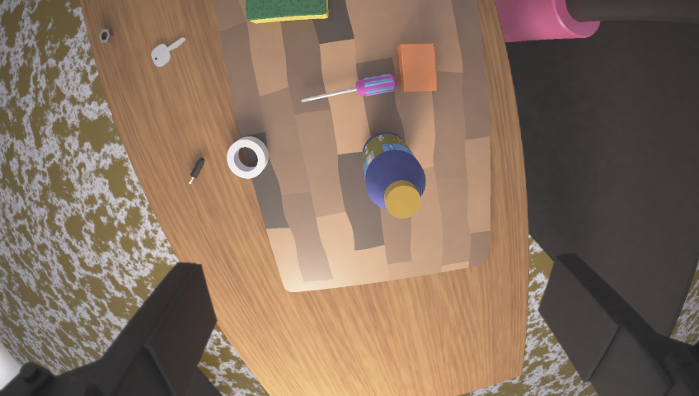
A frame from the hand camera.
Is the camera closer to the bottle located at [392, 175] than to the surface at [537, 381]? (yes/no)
Yes.
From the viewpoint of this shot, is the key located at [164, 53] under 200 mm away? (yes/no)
No.
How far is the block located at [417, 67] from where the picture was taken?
350 mm.
